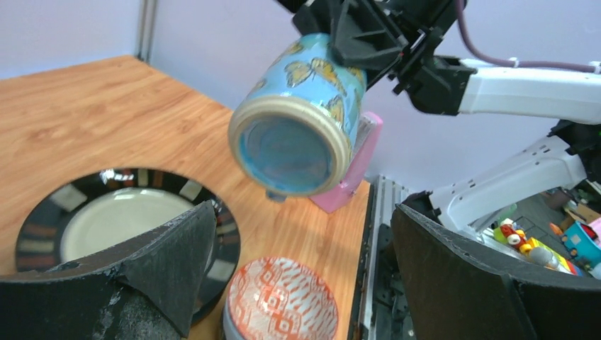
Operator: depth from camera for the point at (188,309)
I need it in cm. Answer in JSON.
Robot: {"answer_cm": 11.4}
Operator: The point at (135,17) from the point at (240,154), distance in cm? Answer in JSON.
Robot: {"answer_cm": 76.4}
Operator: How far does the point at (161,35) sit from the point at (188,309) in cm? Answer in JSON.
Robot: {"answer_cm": 87.0}
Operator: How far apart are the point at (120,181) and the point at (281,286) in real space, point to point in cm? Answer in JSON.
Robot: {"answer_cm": 25.0}
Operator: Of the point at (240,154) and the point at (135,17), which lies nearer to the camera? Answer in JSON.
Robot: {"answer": "point at (240,154)"}
